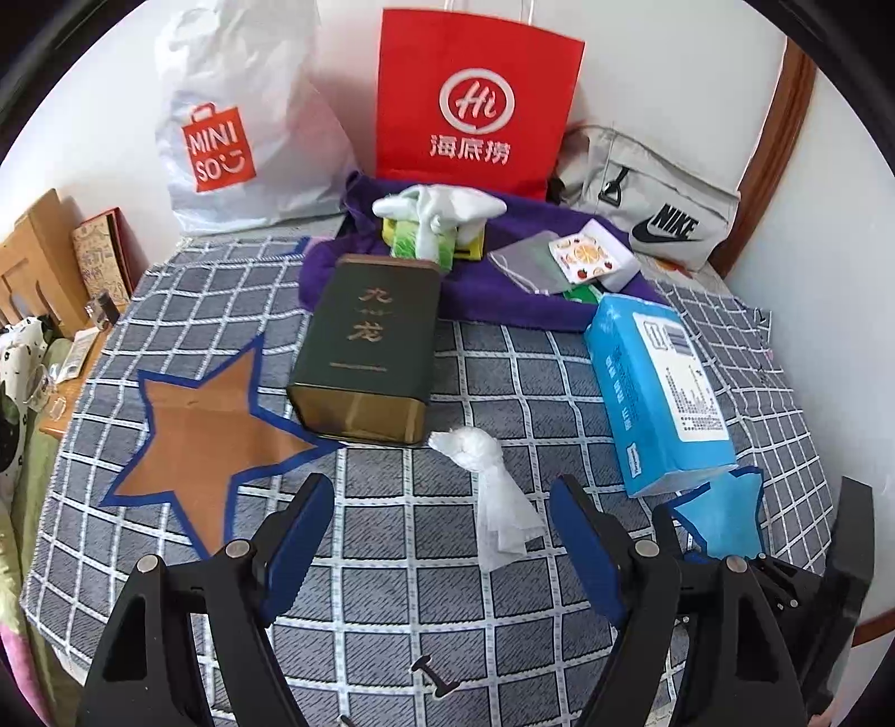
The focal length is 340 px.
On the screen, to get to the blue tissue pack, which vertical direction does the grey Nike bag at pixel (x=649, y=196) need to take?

Down.

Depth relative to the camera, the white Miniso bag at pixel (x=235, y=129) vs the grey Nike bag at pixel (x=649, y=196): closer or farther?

Closer.

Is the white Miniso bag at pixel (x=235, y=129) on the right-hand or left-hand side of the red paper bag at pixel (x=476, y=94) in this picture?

Left.

